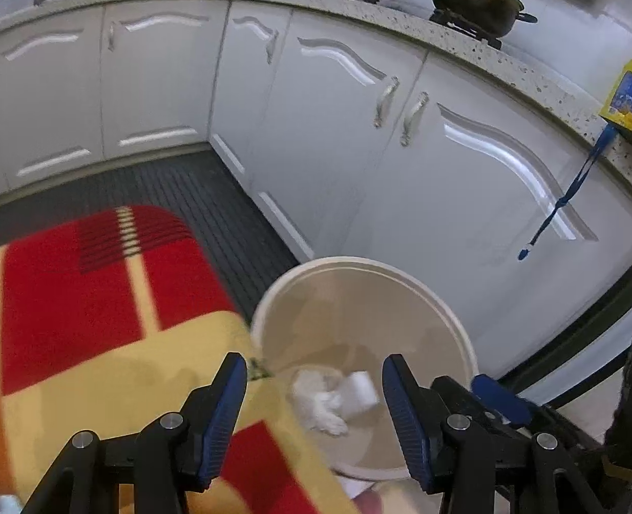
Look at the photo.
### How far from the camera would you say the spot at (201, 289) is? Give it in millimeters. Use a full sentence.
Relative to the camera, the spot at (201, 289) sits at a depth of 226 millimeters.

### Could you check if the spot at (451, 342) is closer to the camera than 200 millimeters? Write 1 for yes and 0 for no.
0

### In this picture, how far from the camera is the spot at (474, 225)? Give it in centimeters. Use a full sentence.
The camera sees the spot at (474, 225) at a depth of 45.8 centimeters.

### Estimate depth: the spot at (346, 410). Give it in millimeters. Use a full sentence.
From the lens, the spot at (346, 410) is about 464 millimeters away.

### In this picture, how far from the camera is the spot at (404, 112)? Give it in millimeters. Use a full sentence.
The spot at (404, 112) sits 506 millimeters from the camera.

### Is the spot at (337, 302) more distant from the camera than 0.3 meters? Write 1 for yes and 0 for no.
1

